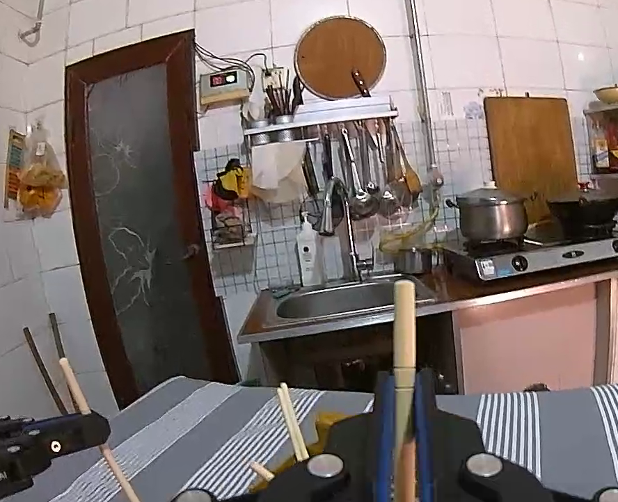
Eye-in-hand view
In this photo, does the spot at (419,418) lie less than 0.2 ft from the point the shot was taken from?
No

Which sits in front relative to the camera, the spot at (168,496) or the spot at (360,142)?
Between the spot at (360,142) and the spot at (168,496), the nearer to the camera turns out to be the spot at (168,496).

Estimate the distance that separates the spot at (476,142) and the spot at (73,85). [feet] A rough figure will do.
The spot at (476,142) and the spot at (73,85) are 6 ft apart.

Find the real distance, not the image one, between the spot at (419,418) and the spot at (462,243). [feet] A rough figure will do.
The spot at (419,418) and the spot at (462,243) are 5 ft apart.

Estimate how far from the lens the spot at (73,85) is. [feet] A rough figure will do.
From the viewpoint of this photo, the spot at (73,85) is 5 ft away.

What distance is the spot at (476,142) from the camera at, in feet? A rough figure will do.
By my estimate, the spot at (476,142) is 5 ft from the camera.

